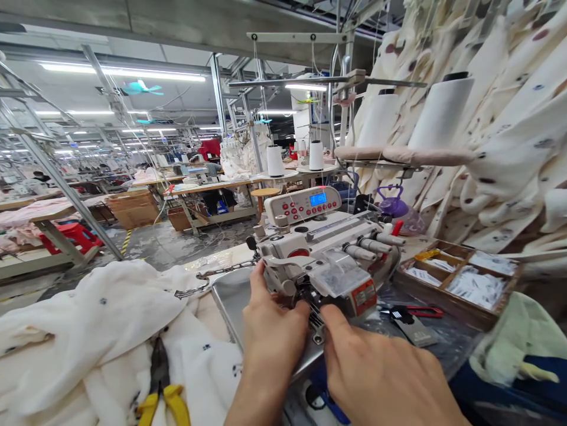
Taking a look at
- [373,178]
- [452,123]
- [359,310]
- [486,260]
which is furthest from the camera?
[373,178]

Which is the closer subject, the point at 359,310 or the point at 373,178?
the point at 359,310

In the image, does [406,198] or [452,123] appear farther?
[406,198]

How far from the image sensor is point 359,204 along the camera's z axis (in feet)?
1.269

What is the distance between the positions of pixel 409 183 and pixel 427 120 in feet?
0.955

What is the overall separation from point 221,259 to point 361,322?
0.399 m

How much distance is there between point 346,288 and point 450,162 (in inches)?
14.98

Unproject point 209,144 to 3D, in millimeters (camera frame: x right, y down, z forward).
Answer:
(-1345, -1660, 3308)

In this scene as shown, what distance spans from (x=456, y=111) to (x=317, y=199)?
0.333m

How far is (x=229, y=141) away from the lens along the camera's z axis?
249.9 cm

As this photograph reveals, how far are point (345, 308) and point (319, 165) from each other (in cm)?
48.5

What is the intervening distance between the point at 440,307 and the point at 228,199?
8.112 ft

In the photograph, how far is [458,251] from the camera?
0.451m

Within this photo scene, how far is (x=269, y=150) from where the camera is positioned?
51.1cm

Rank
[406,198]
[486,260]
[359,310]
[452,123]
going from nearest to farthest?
[359,310]
[452,123]
[486,260]
[406,198]

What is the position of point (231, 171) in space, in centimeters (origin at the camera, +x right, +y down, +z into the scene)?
(-61.0, -64.5, 213.0)

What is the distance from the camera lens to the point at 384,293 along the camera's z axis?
1.231ft

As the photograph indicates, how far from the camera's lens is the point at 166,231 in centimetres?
261.2

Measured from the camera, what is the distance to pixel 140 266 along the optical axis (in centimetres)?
38.6

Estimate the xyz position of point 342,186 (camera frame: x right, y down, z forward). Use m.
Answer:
(0.166, -0.102, 0.526)

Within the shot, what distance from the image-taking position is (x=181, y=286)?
40.3 cm

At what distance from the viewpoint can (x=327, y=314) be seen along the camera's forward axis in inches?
7.52
